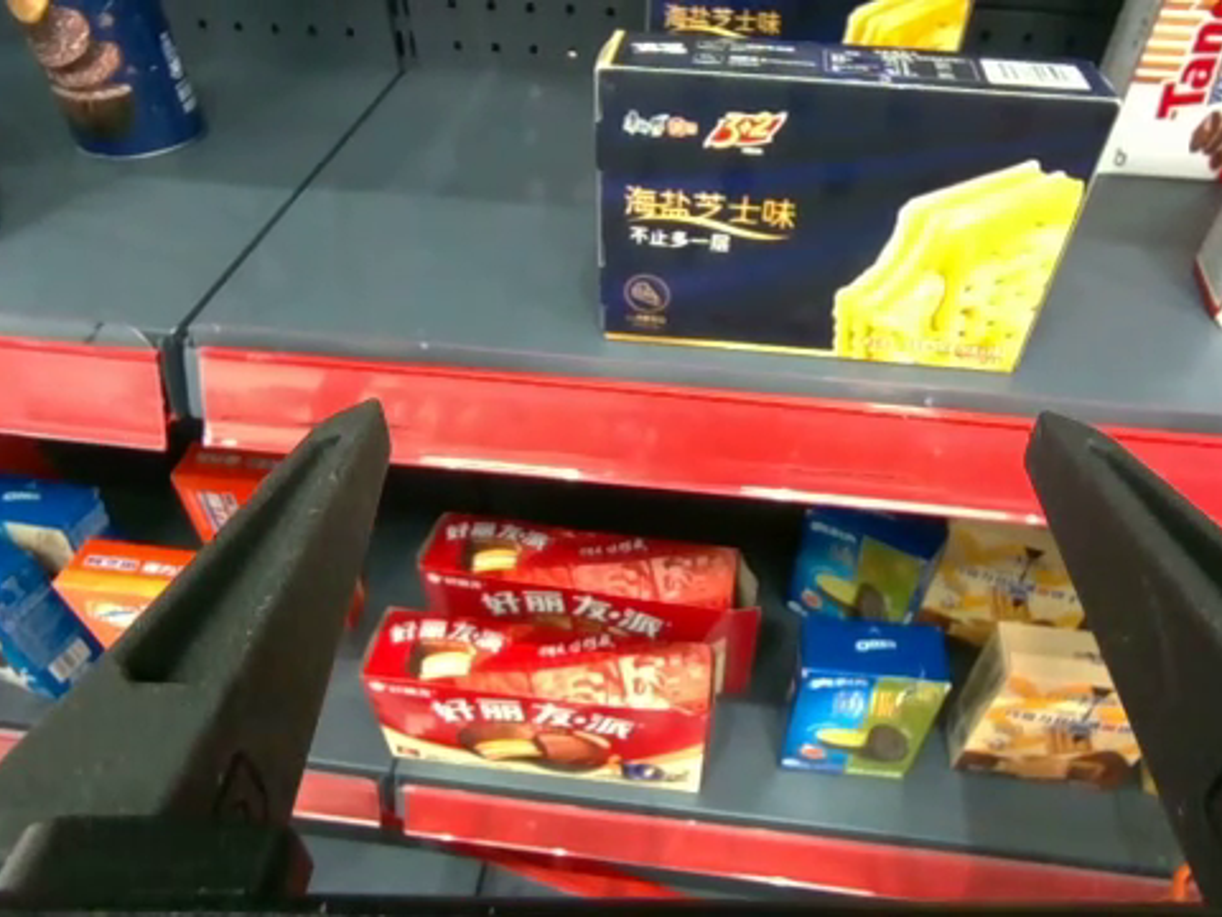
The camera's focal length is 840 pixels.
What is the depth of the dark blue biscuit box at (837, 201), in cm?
24.4
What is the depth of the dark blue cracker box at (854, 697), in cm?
47.7
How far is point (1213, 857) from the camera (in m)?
0.083
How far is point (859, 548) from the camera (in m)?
0.563
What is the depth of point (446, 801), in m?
0.545
